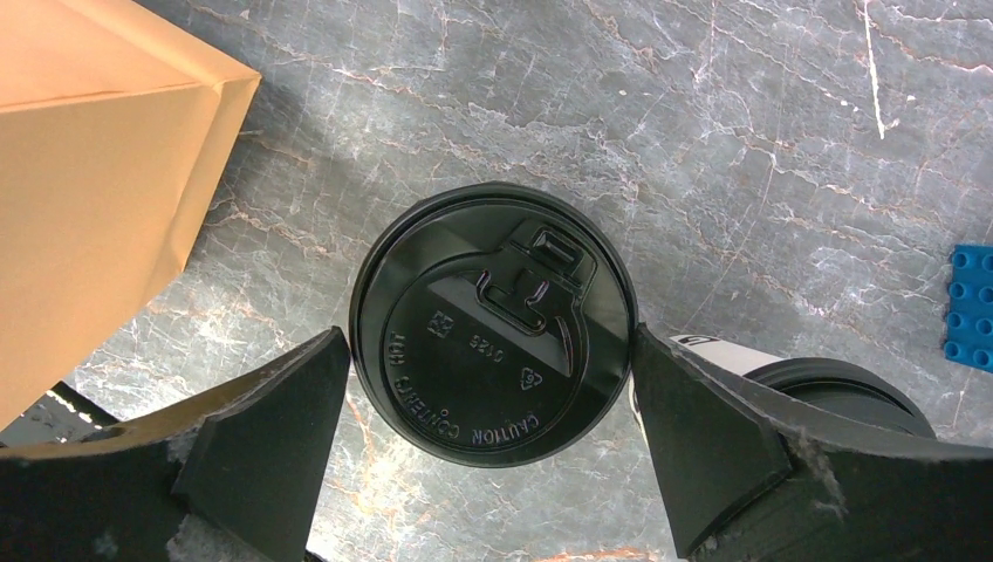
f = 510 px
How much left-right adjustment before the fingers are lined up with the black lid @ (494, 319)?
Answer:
2 mm right.
